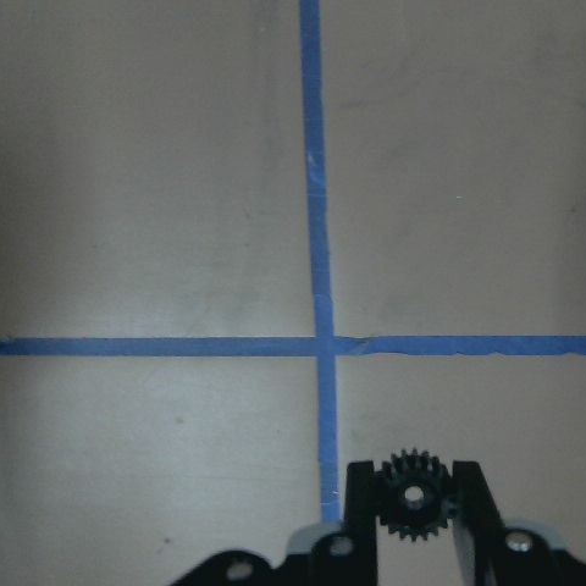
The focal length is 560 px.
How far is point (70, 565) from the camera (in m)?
0.325
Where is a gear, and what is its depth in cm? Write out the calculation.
Pixel: (415, 485)
Edge pixels: (410, 453), (419, 535)
Apparent size = sqrt((419 - 410)^2 + (535 - 453)^2) = 82 px
True size ≈ 2.2 cm
Depth = focal length * true size / apparent size = 560 * 2.2 / 82 = 15.0 cm
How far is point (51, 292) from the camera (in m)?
0.309
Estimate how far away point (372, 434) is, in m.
0.298
